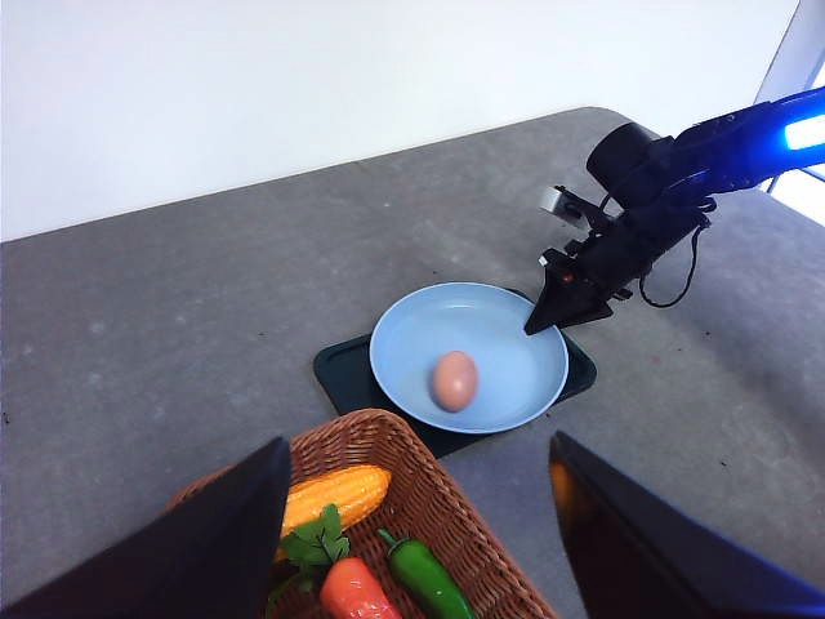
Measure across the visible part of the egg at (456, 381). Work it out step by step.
Physical span ≈ 4.5 cm
Endpoints: (432, 381), (477, 381)
Span in the image = 477 - 432 = 45 px
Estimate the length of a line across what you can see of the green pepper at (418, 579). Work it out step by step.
Physical span ≈ 2.8 cm
Endpoints: (407, 589), (439, 563)
Span in the image = √((439 - 407)² + (589 - 563)²) = 41 px
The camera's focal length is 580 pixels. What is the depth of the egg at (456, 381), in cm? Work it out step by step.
Distance from the camera = focal length × physical span / span in the image = 580 × 4.5 / 45 = 58.0 cm
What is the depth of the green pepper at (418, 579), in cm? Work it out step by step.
Distance from the camera = focal length × physical span / span in the image = 580 × 2.8 / 41 = 39.6 cm
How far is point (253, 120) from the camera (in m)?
0.80
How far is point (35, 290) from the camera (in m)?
0.65
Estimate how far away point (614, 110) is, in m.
1.22
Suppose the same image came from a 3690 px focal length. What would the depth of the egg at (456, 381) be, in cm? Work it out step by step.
Distance from the camera = focal length × physical span / span in the image = 3690 × 4.5 / 45 = 369.0 cm
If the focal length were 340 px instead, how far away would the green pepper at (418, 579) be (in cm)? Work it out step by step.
Distance from the camera = focal length × physical span / span in the image = 340 × 2.8 / 41 = 23.2 cm
